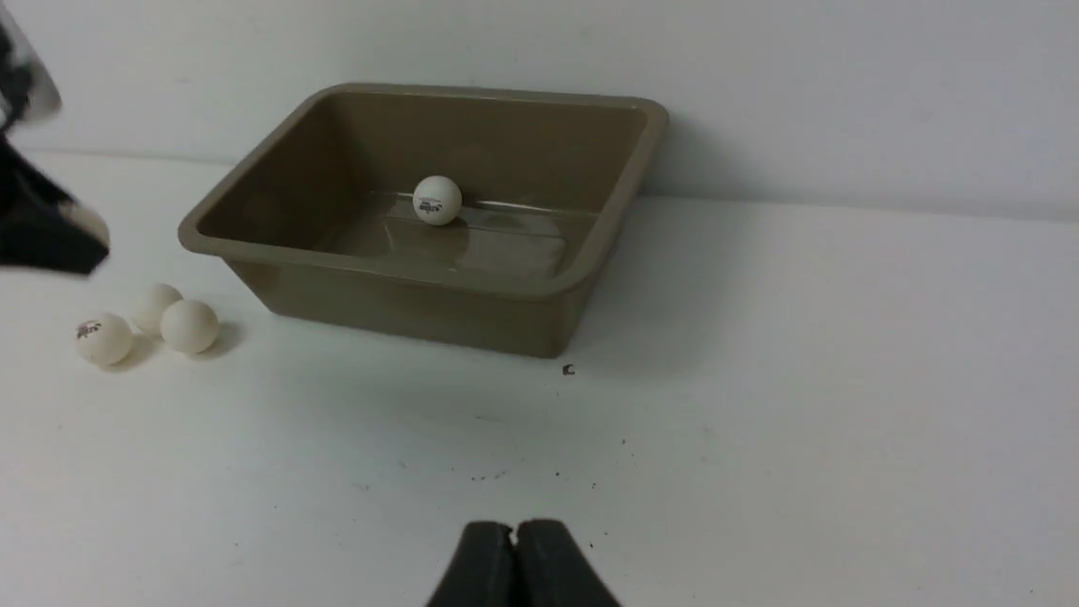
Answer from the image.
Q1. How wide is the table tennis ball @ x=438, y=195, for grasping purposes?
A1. Roughly 0.040 m.

